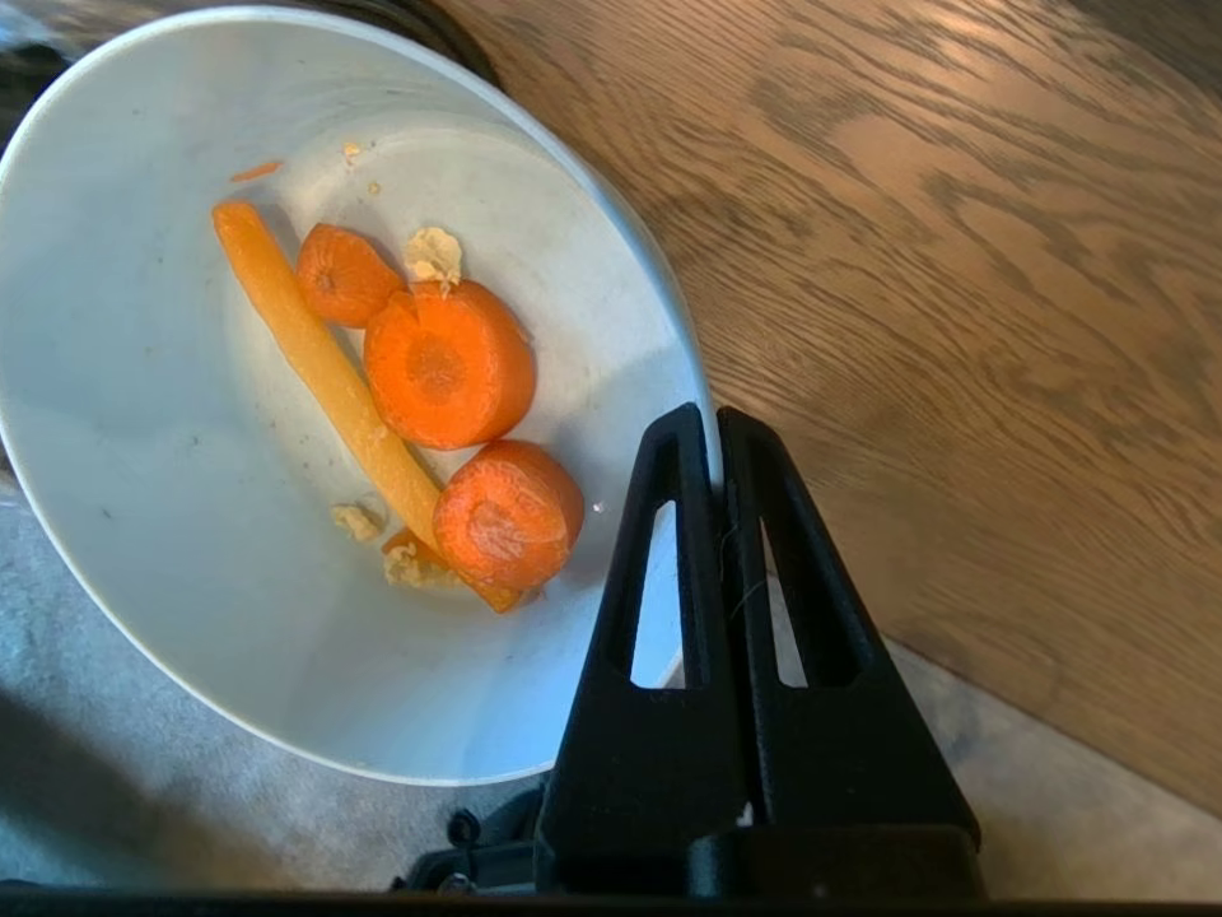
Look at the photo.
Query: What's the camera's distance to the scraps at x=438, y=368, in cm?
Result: 15.1
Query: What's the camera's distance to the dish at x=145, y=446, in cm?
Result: 15.4
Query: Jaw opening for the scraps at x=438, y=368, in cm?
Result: 3.2
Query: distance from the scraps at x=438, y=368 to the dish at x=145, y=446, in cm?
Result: 5.9
